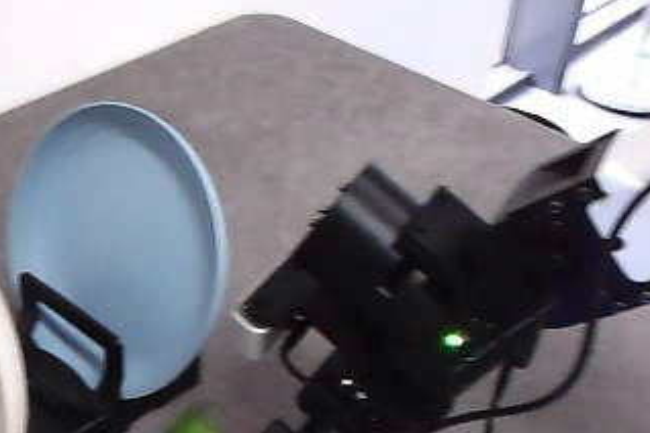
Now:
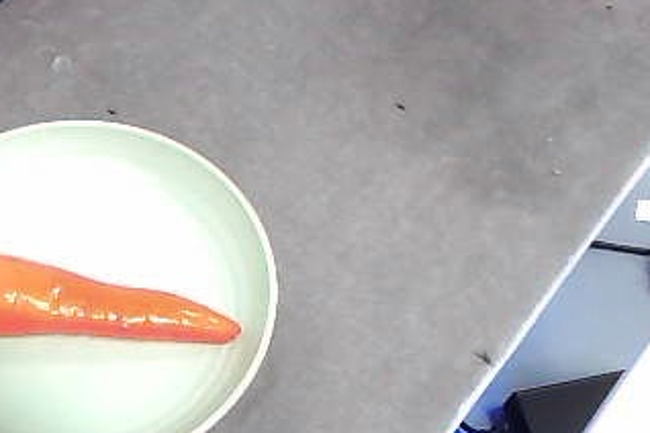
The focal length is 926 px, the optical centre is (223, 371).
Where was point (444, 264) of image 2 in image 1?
out of view
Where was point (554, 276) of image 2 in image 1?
out of view
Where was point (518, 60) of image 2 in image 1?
out of view
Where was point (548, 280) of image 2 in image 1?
out of view
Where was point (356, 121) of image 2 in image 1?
out of view
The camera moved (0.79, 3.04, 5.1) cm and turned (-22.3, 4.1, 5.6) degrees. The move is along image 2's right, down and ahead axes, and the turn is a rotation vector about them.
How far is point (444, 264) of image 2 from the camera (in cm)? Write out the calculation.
Match in image 1: out of view, so can't triangulate
Estimated depth ≈ 49.4 cm
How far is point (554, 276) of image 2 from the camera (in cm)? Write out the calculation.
Match in image 1: out of view, so can't triangulate
Estimated depth ≈ 49.1 cm
